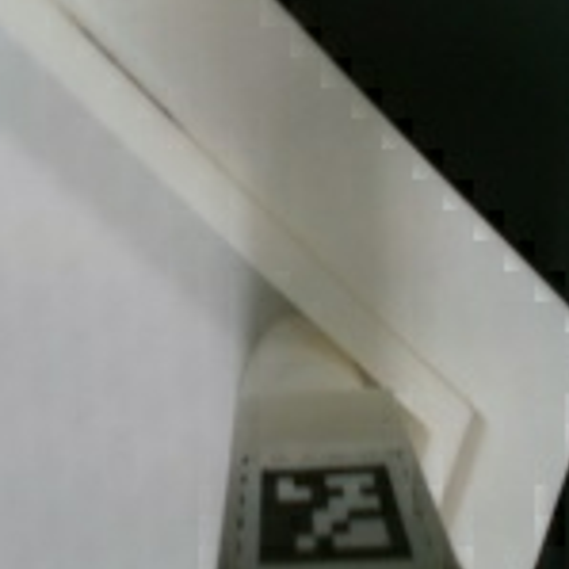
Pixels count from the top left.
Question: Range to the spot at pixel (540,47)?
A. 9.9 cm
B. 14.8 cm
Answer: B.

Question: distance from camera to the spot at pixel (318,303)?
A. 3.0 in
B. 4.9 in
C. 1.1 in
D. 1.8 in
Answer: B.

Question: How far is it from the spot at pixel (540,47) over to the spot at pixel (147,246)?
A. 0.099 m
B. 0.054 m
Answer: A.

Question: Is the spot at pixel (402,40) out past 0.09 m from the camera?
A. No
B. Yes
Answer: B.

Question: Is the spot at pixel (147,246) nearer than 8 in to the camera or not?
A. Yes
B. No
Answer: A.

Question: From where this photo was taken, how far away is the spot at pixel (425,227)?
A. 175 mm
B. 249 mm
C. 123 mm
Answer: C.

